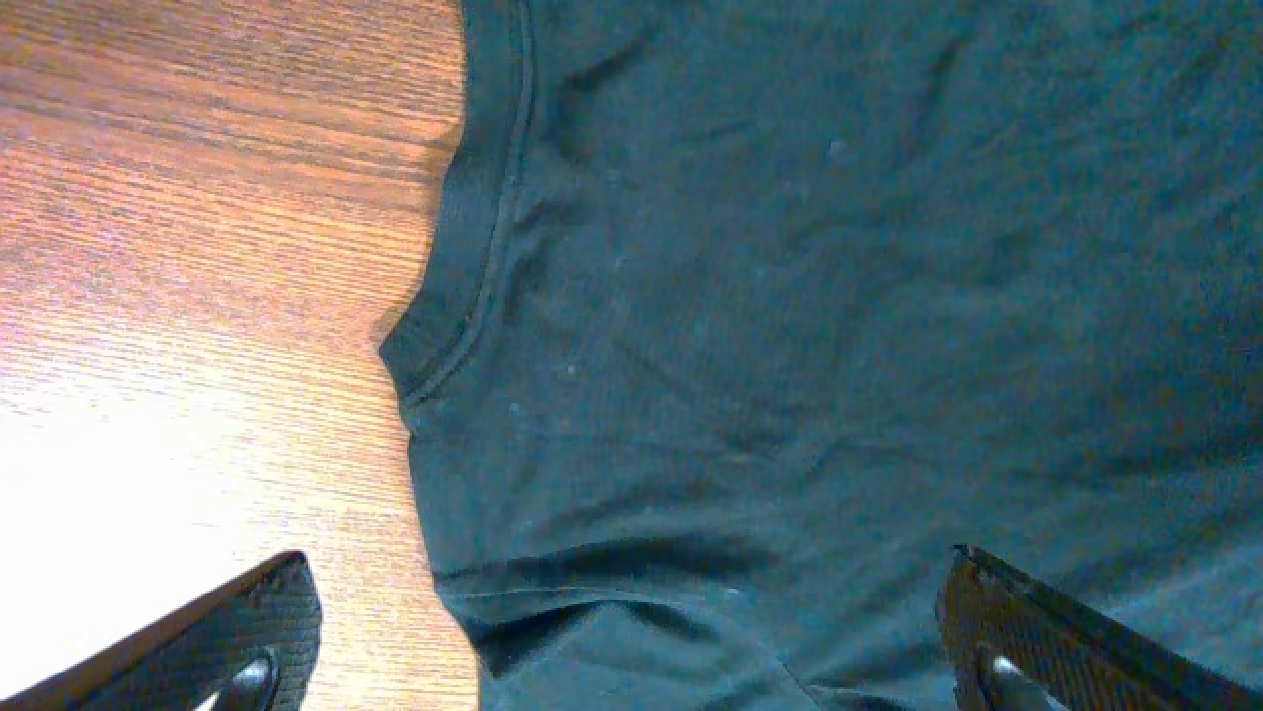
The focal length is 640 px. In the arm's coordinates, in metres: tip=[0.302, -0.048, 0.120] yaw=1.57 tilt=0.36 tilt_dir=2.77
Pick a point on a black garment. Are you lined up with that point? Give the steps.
Black garment: at (831, 328)
Going straight down, the gripper lands at: (581, 408)
Offset right in the picture ≈ 0.091 m
Offset up in the picture ≈ 0.027 m
Picture right, in the arm's axes = (cos(yaw), sin(yaw)) = (cos(1.57), sin(1.57)) = (0.001, 1.000)
Picture up, in the arm's axes = (-sin(yaw), cos(yaw)) = (-1.000, 0.001)
Move = offset right × picture right + offset up × picture up = 0.091 × (0.001, 1.000) + 0.027 × (-1.000, 0.001) = (-0.027, 0.091) m
Target = tip + move = (0.302, -0.048) + (-0.027, 0.091) = (0.275, 0.043) m
Distance to move = √((-0.027)² + 0.091²) = 0.095 m
Lined up (within 0.02 m)? 0.095 ≥ 0.02, so no
